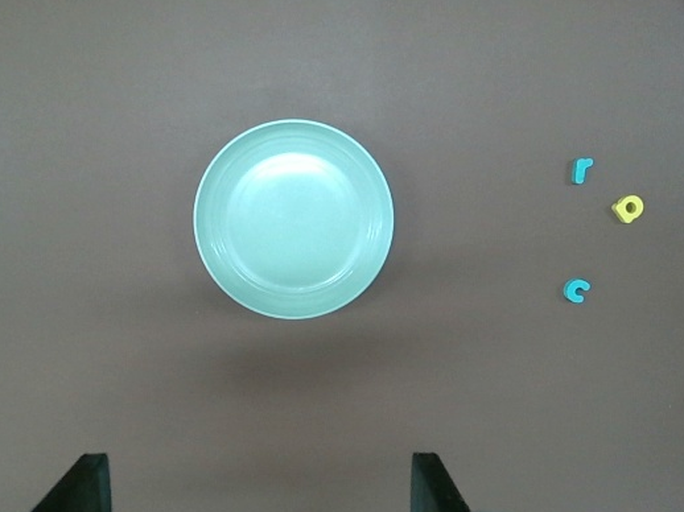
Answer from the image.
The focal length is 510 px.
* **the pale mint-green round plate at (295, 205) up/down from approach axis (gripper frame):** 0.097 meters up.
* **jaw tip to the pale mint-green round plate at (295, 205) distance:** 0.378 meters.
